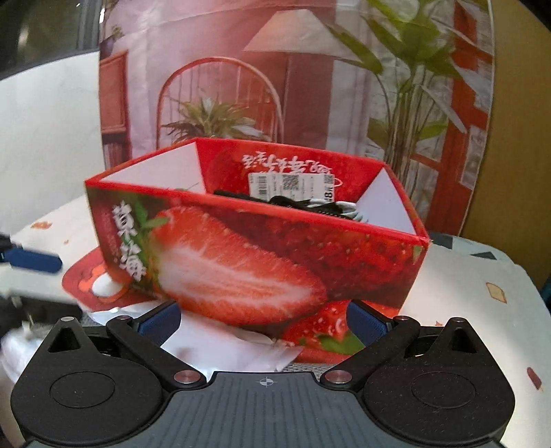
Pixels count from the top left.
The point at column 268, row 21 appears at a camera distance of 18 in.
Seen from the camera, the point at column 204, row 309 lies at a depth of 9 in.
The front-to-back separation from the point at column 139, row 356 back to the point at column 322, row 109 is 18 in.
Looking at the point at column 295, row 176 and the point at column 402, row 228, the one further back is the point at column 295, row 176.
